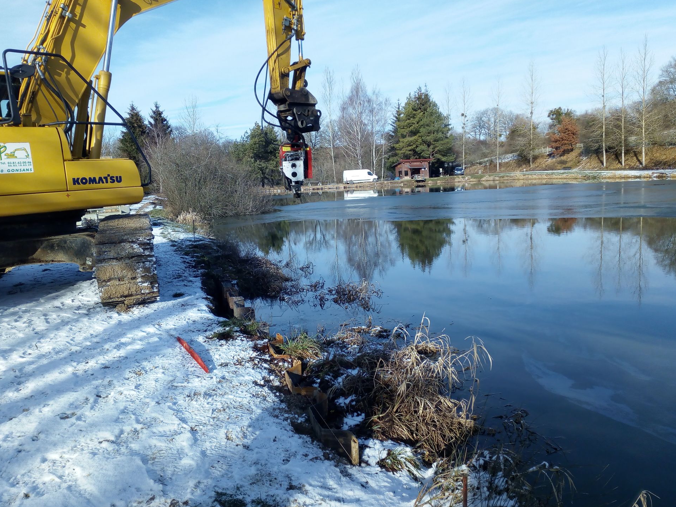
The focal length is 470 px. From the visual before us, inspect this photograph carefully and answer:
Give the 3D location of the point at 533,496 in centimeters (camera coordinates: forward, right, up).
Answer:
(349, 146, -182)

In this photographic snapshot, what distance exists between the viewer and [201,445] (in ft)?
12.3

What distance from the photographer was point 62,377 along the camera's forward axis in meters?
4.60

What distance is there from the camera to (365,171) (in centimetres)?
5839

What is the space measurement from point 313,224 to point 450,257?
32.3 feet

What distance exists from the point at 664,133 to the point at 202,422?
59292 mm

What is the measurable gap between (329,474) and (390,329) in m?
3.58

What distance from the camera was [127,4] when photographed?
720cm

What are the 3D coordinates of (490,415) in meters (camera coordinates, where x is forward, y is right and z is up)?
(4.61, 1.52, -1.61)

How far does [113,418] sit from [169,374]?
876 millimetres

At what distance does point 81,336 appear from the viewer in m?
5.60

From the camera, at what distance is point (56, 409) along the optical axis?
13.3 feet

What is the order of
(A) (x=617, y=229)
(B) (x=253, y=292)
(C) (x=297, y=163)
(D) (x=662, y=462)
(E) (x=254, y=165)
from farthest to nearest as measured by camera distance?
(E) (x=254, y=165), (A) (x=617, y=229), (B) (x=253, y=292), (C) (x=297, y=163), (D) (x=662, y=462)

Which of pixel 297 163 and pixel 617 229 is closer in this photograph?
pixel 297 163

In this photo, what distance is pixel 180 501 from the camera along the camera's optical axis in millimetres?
3118

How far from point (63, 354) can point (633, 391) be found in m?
6.09

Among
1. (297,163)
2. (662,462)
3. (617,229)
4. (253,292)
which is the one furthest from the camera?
(617,229)

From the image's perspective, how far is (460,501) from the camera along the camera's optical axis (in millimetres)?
3348

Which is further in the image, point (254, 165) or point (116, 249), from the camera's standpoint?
point (254, 165)

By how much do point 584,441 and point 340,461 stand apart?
2197 millimetres

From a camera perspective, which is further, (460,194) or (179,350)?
(460,194)

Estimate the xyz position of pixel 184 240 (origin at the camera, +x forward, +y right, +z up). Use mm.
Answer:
(13989, -4617, 399)

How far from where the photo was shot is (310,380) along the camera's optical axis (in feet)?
17.2
